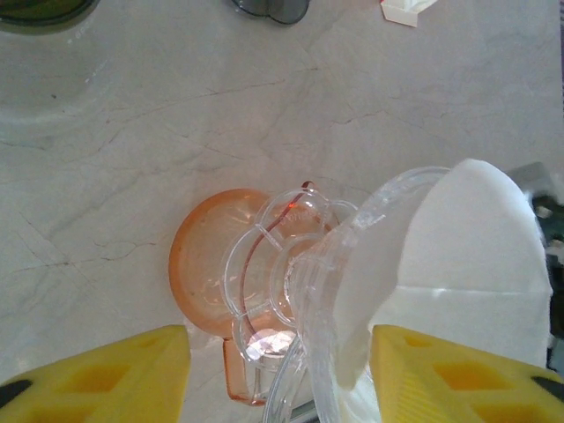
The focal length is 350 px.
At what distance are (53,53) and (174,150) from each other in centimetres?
8.6

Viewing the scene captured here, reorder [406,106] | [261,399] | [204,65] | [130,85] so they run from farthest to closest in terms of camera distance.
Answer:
[406,106] > [261,399] > [204,65] > [130,85]

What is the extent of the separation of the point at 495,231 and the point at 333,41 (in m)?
0.242

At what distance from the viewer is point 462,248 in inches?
4.65

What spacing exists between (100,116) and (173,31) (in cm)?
7.7

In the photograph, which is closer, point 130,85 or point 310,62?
point 130,85

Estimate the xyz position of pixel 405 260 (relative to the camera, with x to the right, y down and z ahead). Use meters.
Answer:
(0.042, 0.016, 0.112)

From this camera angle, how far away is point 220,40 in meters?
0.249

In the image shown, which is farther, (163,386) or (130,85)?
(130,85)

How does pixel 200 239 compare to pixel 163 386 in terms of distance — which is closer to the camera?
pixel 163 386

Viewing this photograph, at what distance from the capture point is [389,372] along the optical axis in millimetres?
80

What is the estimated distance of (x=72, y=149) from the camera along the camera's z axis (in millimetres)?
204

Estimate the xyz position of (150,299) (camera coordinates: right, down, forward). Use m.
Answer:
(-0.084, 0.057, 0.227)

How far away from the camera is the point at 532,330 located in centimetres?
13.2

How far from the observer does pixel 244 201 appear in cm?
26.0

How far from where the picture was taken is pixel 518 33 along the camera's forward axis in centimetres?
46.1

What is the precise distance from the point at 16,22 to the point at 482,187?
6.01 inches

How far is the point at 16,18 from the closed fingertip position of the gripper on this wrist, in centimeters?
12.0

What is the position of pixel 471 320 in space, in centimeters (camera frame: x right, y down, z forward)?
(7.0, 3.9, 12.4)

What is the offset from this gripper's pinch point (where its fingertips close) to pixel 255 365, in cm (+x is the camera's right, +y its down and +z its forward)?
(-1.8, 8.3, 17.4)

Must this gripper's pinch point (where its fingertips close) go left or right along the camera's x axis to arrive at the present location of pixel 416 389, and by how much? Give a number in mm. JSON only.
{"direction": "right", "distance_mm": 26}

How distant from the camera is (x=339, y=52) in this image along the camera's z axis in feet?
1.001

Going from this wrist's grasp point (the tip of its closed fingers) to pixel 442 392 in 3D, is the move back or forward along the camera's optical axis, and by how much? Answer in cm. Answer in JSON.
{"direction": "back", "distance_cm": 3.4}

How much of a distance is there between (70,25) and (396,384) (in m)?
0.138

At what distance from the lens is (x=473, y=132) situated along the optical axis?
0.411m

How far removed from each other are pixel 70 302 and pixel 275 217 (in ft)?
0.489

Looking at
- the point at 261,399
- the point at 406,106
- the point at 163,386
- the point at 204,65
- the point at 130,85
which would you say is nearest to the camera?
the point at 163,386
